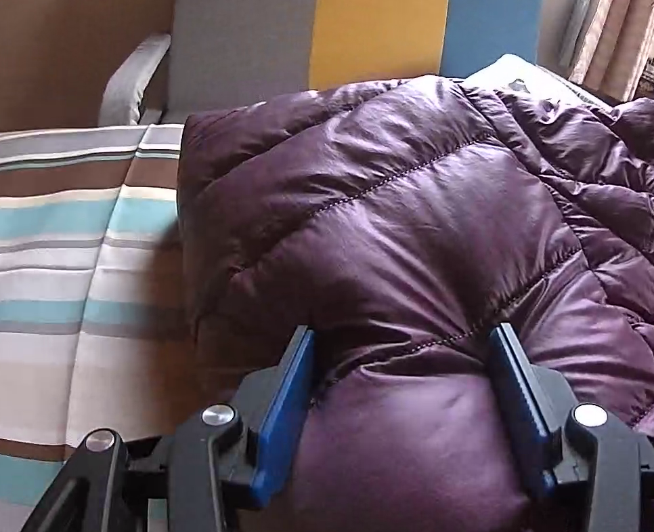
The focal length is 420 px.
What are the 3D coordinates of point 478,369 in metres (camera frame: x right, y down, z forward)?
(0.045, 0.032, 0.117)

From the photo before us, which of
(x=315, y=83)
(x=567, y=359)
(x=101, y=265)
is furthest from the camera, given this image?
(x=315, y=83)

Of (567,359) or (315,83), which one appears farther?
(315,83)

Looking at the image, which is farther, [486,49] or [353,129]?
[486,49]

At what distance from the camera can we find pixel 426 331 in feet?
0.412

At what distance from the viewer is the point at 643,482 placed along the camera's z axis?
0.185 ft

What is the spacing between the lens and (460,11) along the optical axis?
987mm

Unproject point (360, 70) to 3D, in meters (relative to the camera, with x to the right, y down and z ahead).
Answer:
(0.076, -0.518, 1.020)

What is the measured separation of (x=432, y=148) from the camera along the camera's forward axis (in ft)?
0.567

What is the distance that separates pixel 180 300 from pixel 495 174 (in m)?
0.183

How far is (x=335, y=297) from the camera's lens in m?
0.135

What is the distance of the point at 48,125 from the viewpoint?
1.243 m

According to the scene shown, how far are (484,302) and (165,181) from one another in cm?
27.7

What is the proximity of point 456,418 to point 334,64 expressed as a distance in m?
1.062

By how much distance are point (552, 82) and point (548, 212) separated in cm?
93.9

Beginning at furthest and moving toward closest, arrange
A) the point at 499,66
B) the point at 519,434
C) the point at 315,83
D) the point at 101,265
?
the point at 315,83 > the point at 499,66 > the point at 101,265 > the point at 519,434

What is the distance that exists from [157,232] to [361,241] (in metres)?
0.186

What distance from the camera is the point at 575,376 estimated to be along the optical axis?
4.26 inches

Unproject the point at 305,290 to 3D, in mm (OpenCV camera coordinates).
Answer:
(-7, 8, 141)

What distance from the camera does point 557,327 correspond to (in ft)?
0.402

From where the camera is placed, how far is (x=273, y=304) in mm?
147

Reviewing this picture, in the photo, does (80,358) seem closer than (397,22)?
Yes
